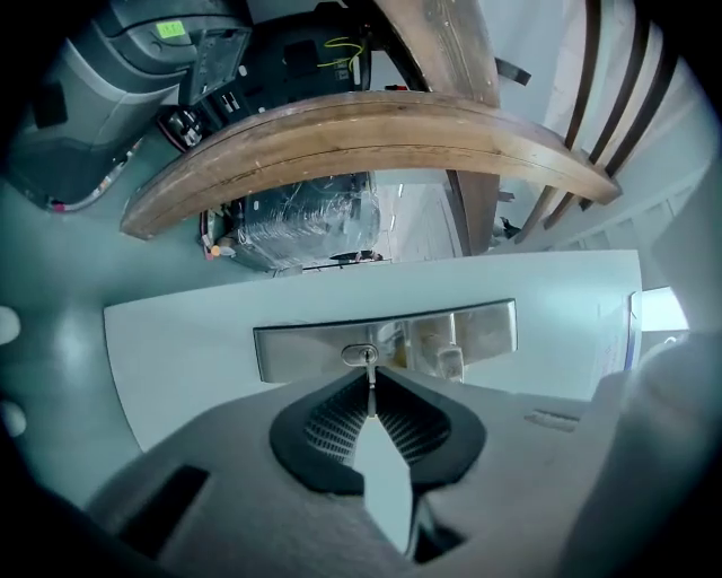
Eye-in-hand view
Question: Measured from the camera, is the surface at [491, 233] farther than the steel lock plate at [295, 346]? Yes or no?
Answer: Yes.

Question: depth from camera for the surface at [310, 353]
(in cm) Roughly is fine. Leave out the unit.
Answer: 17

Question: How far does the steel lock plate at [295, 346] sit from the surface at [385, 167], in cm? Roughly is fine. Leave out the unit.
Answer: 43

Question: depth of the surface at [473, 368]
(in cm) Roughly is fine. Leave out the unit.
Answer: 17

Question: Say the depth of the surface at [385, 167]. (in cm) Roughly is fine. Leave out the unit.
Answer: 37

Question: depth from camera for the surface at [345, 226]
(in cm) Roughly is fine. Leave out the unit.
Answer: 89

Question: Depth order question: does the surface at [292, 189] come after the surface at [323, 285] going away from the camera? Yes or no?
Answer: Yes.

